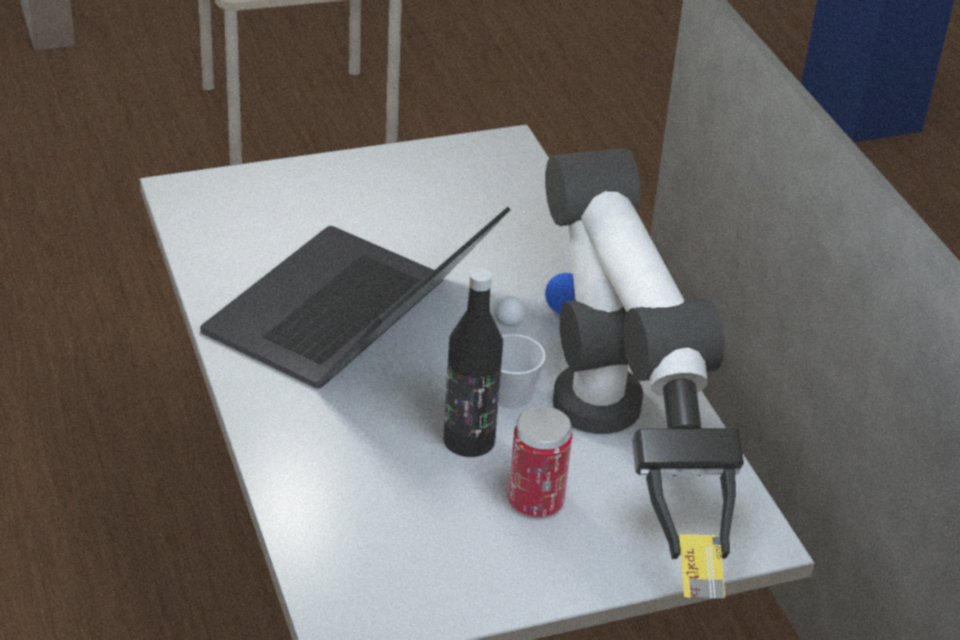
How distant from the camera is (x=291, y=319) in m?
2.789

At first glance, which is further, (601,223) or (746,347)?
(746,347)

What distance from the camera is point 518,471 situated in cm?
245.6

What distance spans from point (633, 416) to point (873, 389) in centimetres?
42.8

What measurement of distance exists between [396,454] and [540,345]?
27.4cm

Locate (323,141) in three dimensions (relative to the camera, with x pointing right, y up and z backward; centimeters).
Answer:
(-38.2, 43.6, -439.6)

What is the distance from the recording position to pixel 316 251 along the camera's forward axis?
2.932 m

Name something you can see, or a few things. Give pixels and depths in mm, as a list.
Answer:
- card (702, 566): 2325 mm
- ball (511, 310): 2799 mm

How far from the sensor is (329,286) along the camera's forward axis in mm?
2860

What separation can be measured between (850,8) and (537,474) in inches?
92.85

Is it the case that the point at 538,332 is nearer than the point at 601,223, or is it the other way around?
the point at 601,223

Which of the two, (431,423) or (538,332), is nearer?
(431,423)

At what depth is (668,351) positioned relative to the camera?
7.967 feet

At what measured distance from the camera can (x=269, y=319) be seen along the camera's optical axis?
2788 mm

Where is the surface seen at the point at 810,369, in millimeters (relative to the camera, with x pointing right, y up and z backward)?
(552, -83, -3010)

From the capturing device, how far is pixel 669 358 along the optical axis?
242.8 cm

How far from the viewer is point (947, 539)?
8.783ft

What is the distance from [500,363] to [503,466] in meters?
0.163
